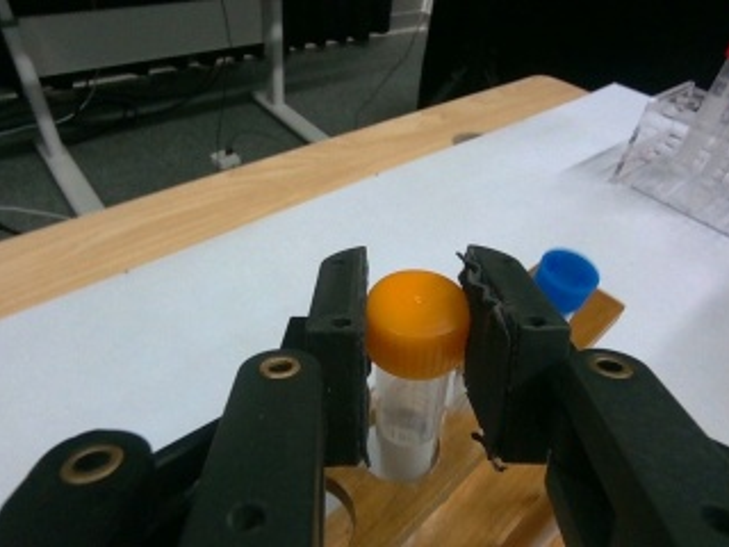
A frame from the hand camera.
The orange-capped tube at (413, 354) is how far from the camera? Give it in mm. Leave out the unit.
84
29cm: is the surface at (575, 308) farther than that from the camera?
No
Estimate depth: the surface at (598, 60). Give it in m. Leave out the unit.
1.139
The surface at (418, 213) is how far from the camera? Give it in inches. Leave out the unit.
14.3
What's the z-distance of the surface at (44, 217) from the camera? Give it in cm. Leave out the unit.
129.2
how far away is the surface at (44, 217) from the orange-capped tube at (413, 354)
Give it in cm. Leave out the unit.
148.3
